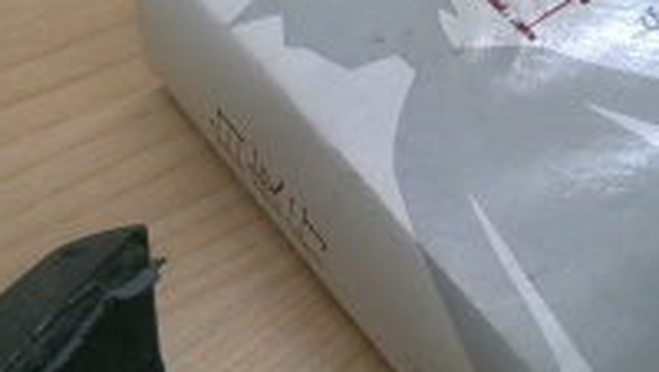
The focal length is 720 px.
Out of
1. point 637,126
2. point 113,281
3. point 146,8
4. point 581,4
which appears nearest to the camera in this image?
point 113,281

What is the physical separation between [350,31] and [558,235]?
56 millimetres

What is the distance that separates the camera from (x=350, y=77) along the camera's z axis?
0.127m

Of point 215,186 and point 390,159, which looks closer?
point 390,159

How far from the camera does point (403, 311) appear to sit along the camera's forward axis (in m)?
0.118

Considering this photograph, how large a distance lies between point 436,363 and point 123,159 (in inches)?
3.35

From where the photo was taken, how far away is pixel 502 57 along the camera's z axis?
12.5 centimetres

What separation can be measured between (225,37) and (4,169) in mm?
59

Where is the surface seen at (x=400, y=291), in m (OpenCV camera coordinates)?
(0.012, 0.017, 0.117)

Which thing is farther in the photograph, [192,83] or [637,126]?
[192,83]

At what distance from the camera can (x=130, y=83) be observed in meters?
0.175

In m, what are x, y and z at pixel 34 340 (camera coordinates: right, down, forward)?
(-0.028, 0.015, 0.069)

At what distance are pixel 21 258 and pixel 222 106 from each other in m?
0.049

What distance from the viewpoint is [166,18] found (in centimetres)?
14.8

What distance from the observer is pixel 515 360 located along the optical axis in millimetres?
100

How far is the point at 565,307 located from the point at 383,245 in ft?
0.112

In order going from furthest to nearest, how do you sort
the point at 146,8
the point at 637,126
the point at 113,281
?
the point at 146,8
the point at 637,126
the point at 113,281

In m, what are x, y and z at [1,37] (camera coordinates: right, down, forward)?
(-0.079, -0.036, 0.178)

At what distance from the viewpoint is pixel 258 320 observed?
0.141 meters

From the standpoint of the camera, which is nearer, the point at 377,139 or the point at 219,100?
the point at 377,139

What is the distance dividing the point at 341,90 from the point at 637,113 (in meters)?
0.049

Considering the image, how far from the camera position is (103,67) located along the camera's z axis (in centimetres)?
17.7

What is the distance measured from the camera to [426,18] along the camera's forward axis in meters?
0.133
